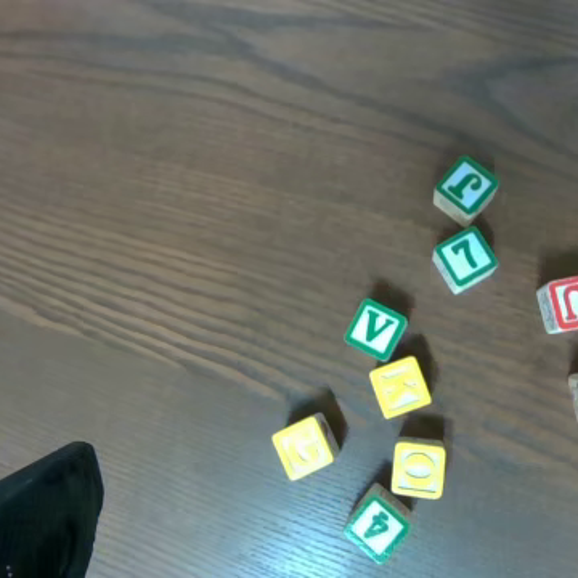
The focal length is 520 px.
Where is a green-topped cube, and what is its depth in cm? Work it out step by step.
Pixel: (378, 529)
Edges: (360, 546), (398, 501)
Apparent size = √((398 − 360)² + (546 − 501)²) = 59 px
Real size ≈ 3.4 cm
Depth = focal length × real size ÷ apparent size = 520 × 3.4 ÷ 59 = 30.0 cm
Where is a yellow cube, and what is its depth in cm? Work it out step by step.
Pixel: (398, 382)
Edges: (391, 362), (408, 411)
Apparent size = √((408 − 391)² + (411 − 362)²) = 52 px
Real size ≈ 3.1 cm
Depth = focal length × real size ÷ apparent size = 520 × 3.1 ÷ 52 = 31.0 cm
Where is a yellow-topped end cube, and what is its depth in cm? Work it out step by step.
Pixel: (421, 455)
Edges: (416, 496), (421, 438)
Apparent size = √((421 − 416)² + (496 − 438)²) = 58 px
Real size ≈ 3.4 cm
Depth = focal length × real size ÷ apparent size = 520 × 3.4 ÷ 58 = 30.5 cm
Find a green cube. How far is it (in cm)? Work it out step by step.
Pixel: (463, 256)
Edges: (442, 274), (489, 245)
Apparent size = √((489 − 442)² + (274 − 245)²) = 55 px
Real size ≈ 3.4 cm
Depth = focal length × real size ÷ apparent size = 520 × 3.4 ÷ 55 = 32.1 cm
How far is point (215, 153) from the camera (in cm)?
38.9
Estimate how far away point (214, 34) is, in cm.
40.5
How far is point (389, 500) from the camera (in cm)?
31.3
